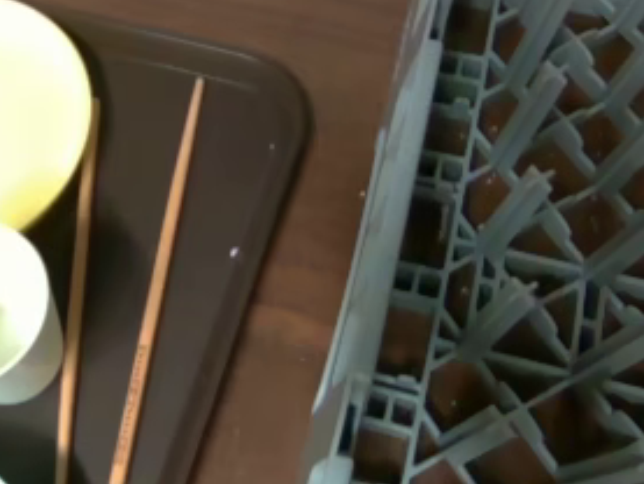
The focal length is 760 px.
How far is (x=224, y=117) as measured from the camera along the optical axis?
444 mm

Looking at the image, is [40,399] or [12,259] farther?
[40,399]

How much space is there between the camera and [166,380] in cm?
37.8

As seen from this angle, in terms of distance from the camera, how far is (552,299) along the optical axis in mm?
403

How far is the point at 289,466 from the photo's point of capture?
1.215 feet

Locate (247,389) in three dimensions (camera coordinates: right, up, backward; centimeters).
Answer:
(-3.8, -7.5, -38.3)

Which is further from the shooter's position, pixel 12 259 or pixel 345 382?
pixel 12 259

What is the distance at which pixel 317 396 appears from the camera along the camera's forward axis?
1.234 ft

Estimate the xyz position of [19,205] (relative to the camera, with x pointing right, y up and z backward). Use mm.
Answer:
(-170, 21, -405)

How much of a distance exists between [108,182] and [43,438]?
5.85 inches

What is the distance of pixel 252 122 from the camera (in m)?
0.445

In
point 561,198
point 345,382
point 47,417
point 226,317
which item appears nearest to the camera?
point 345,382

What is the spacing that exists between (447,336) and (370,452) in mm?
70

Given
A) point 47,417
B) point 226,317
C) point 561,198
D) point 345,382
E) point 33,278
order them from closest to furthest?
point 345,382
point 33,278
point 47,417
point 226,317
point 561,198

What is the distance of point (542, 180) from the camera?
33.7 centimetres

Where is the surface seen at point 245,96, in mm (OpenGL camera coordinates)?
(-47, 85, -451)

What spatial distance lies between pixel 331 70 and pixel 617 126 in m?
0.157

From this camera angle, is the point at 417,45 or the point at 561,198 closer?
the point at 417,45

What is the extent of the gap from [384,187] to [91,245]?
169 millimetres

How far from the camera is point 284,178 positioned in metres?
0.431

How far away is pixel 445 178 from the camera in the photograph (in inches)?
16.96

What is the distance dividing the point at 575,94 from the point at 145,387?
0.287 metres

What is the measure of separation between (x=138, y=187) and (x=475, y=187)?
18.2 cm
